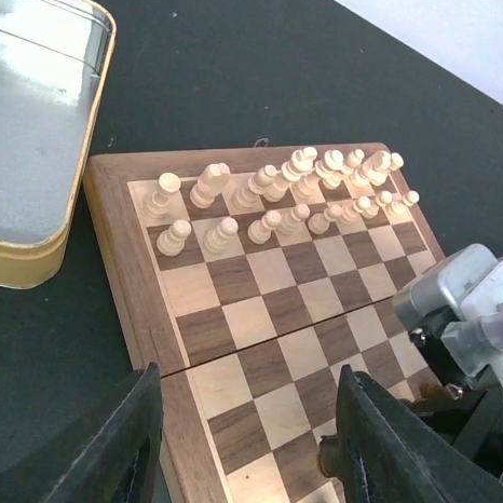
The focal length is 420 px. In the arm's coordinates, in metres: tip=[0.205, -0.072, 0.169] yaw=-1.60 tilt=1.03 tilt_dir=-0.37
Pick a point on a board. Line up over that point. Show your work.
Board: pixel (198, 309)
Going straight down, the gripper lands at: (105, 436)
Error right in the image ~ 0.038 m
Error up in the image ~ 0.071 m
Image right, in the arm's axes = (cos(yaw), sin(yaw)) = (cos(-1.60), sin(-1.60)) = (-0.029, -1.000)
Image up, in the arm's axes = (-sin(yaw), cos(yaw)) = (1.000, -0.029)
Move = error right * image right + error up * image up = 0.038 * (-0.029, -1.000) + 0.071 * (1.000, -0.029) = (0.070, -0.040) m
Target = tip + move = (0.205, -0.072) + (0.070, -0.040) = (0.275, -0.112) m
Length of the move = sqrt(0.070**2 + (-0.040)**2) = 0.081 m
Lined up already (within 0.02 m)? 0.081 >= 0.02, so no
